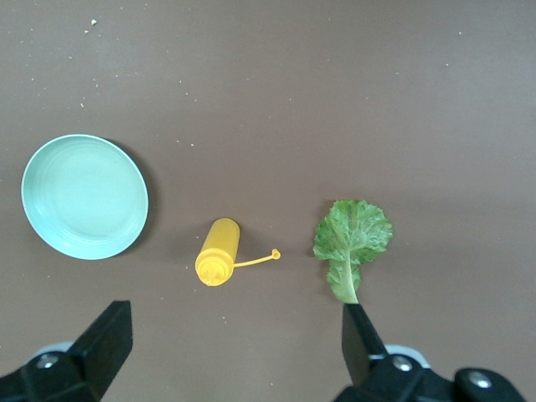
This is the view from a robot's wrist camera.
Q1. If you push the yellow squeeze bottle at column 215, row 262 sideways from its right side, as seen from the camera, does it move away from the gripper or toward the gripper? Format: JSON
A1. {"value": "away from the gripper"}

Q2. If a robot asked for the rightmost of the lettuce leaf at column 353, row 234 and the yellow squeeze bottle at column 215, row 262 picked the lettuce leaf at column 353, row 234, did it make a mistake? Format: JSON
A2. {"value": "no"}

Q3. If you stood behind the camera looking the way it points, which hand would be on the side of the lettuce leaf at column 353, row 234: left or right? Format: JSON
A3. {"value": "right"}

